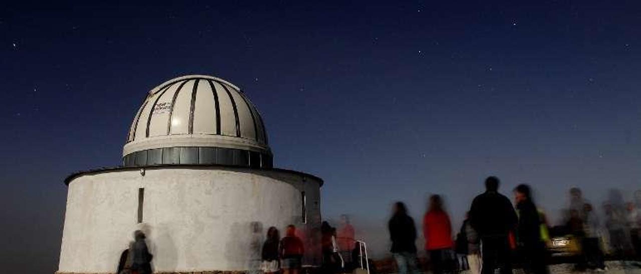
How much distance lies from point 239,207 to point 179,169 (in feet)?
7.27

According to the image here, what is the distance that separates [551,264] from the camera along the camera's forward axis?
11539mm

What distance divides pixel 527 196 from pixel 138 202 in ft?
38.1

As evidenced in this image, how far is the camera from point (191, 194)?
14383 millimetres

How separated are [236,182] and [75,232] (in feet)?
17.7

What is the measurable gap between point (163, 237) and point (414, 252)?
907 cm

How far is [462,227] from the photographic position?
27.8 feet

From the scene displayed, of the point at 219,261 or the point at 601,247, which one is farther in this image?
the point at 219,261

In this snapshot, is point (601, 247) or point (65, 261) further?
point (65, 261)

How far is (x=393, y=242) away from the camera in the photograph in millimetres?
7371

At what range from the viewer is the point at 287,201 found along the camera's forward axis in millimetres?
15945

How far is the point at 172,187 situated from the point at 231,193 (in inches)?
71.6

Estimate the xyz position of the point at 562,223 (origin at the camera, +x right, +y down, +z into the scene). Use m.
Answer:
(5.01, 1.79, 9.70)

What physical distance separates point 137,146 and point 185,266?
5709 millimetres

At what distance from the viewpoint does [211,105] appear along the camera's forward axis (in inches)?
688

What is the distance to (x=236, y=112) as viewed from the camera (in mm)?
17875

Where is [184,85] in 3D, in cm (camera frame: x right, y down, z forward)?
(-530, -202, 1825)

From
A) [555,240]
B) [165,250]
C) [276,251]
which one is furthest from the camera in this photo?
[165,250]

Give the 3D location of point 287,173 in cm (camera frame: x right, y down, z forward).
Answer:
(-115, 126, 1620)

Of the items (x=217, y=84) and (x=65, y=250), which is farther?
(x=217, y=84)

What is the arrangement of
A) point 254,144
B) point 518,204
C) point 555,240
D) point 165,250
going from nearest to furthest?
point 518,204 → point 555,240 → point 165,250 → point 254,144

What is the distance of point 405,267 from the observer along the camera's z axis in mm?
7340

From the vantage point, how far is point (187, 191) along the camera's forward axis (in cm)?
1440
